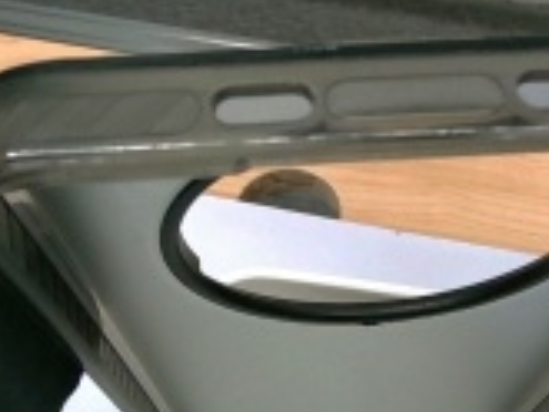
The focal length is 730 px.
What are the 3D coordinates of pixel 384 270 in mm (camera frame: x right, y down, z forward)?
(46, 27, 300)

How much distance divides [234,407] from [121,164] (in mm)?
72

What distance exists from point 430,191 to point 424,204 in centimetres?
1.0

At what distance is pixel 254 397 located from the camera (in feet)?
0.36

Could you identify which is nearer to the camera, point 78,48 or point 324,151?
point 324,151

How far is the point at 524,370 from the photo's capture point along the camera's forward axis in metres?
0.10

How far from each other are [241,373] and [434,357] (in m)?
0.03

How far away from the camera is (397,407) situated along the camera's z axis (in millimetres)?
119

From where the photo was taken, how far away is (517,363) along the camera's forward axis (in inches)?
3.86

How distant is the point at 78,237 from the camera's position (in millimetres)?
68

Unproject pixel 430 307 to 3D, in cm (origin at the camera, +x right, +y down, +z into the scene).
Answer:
(1.9, 1.2, 8.5)

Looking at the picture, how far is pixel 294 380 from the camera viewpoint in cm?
10.2

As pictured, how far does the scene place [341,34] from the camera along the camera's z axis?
1316mm

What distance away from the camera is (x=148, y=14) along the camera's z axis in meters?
1.36

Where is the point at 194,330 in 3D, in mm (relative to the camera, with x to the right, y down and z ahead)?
(-9, 15, 87)

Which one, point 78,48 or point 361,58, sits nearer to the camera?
point 361,58

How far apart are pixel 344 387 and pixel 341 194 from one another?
0.748 ft

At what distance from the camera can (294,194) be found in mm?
331

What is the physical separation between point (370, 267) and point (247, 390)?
0.20 meters

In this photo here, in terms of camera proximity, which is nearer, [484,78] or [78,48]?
[484,78]
